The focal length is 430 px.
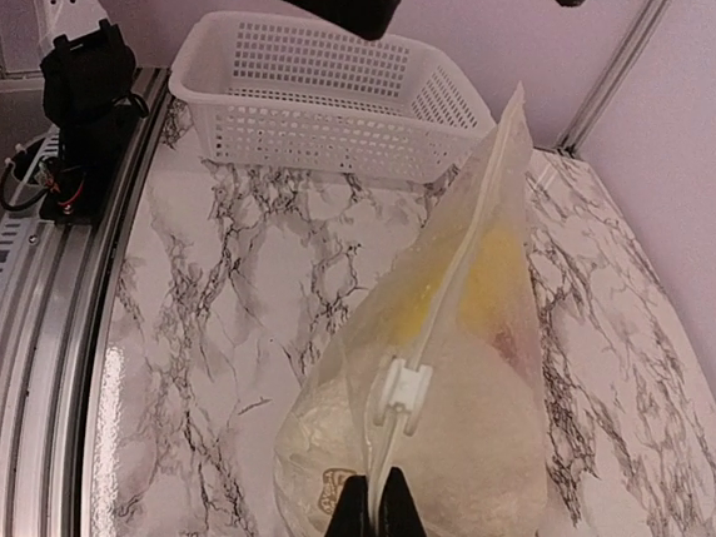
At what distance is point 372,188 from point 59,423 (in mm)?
393

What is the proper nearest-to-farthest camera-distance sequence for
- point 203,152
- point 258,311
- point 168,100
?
1. point 258,311
2. point 203,152
3. point 168,100

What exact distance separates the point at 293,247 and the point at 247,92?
284 mm

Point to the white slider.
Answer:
[396,396]

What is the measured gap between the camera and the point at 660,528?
11.98 inches

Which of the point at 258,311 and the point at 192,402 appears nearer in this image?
the point at 192,402

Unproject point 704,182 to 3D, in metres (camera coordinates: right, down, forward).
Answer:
(0.514, -0.130, 0.489)

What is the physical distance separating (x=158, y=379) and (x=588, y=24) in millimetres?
790

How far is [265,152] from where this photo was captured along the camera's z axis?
17.13 inches

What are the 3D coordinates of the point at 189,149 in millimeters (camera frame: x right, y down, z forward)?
(-193, -137, 458)

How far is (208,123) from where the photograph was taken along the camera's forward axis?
15.26 inches

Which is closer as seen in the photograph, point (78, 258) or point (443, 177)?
point (78, 258)

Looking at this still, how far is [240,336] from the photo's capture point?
33.6cm

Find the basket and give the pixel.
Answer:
(321, 95)

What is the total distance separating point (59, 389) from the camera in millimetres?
264

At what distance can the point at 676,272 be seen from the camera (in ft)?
1.752

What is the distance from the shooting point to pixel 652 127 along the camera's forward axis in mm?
577

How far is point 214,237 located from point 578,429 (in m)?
0.395

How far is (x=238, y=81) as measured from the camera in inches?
21.81
